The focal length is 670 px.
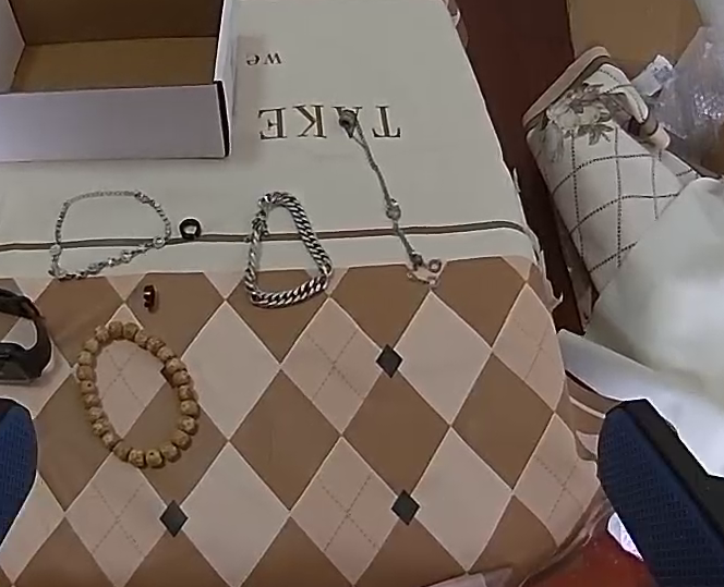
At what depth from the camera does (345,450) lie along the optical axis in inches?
14.17

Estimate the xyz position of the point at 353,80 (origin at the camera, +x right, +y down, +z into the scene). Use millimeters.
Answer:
(-5, -154, 470)

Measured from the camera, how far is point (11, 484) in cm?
9.7

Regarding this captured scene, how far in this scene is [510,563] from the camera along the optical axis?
34.4 cm

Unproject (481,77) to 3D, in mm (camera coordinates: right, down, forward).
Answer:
(207, -363, 1093)

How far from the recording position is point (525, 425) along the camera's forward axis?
373 millimetres

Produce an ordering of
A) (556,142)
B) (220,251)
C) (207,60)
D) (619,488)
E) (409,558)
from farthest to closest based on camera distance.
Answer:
(556,142) → (207,60) → (220,251) → (409,558) → (619,488)

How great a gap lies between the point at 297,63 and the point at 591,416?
320mm

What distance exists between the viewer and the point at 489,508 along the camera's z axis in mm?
353

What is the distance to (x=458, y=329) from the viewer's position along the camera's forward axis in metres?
0.396

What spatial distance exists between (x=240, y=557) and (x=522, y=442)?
0.166 meters

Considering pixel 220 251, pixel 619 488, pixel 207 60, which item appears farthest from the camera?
pixel 207 60

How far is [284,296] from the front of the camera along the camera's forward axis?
15.46 inches

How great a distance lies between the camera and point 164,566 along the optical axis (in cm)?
32.1

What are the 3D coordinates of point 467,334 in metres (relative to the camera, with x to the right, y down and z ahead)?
(0.062, 0.025, 0.393)

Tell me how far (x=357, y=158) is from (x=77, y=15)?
239 mm

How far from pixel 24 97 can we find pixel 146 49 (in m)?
0.135

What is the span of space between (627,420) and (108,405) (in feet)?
1.034

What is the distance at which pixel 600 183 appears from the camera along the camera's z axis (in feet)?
2.480

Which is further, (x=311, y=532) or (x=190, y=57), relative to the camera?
(x=190, y=57)

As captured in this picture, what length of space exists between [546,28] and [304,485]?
1080 mm

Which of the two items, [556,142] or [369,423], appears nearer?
[369,423]

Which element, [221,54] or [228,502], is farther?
[221,54]
